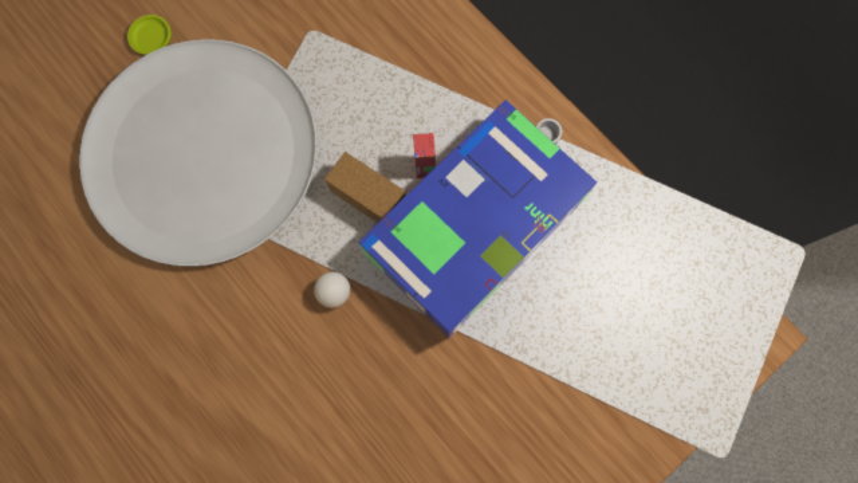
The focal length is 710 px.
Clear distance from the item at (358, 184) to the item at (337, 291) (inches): 2.9
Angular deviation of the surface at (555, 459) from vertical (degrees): 90
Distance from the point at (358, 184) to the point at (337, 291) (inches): 4.8
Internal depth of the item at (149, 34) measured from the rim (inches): 0.3
